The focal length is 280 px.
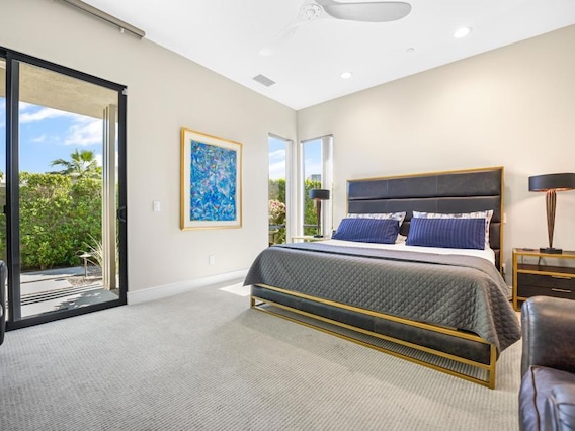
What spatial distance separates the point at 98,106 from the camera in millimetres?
3535

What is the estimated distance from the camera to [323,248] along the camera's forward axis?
292 cm

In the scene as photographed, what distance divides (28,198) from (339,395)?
12.0ft

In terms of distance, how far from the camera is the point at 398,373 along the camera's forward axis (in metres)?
1.84

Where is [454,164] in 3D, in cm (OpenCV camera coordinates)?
(223, -69, 379)

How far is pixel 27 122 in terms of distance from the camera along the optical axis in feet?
8.55

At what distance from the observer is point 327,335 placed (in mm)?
2391

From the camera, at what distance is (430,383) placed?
1.74 meters

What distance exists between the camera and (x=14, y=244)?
2340 millimetres

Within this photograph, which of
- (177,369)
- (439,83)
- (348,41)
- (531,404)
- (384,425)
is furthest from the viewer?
(439,83)

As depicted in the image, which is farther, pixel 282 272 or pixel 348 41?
pixel 348 41

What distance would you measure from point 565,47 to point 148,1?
14.3 feet

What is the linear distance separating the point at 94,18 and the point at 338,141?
142 inches

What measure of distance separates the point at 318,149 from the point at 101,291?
4.10 meters

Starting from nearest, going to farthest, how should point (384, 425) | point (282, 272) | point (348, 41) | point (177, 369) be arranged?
point (384, 425)
point (177, 369)
point (282, 272)
point (348, 41)

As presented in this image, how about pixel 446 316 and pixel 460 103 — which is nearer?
pixel 446 316

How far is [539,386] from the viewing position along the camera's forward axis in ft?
3.03

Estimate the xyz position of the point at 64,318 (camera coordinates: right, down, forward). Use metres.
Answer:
(-2.18, 1.00, 2.63)

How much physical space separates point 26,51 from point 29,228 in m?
1.83

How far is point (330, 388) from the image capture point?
1.67 meters

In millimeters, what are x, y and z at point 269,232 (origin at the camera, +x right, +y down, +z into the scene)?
(-340, 309, 5125)

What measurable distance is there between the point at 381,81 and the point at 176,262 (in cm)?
397

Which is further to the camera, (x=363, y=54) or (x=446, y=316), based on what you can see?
(x=363, y=54)
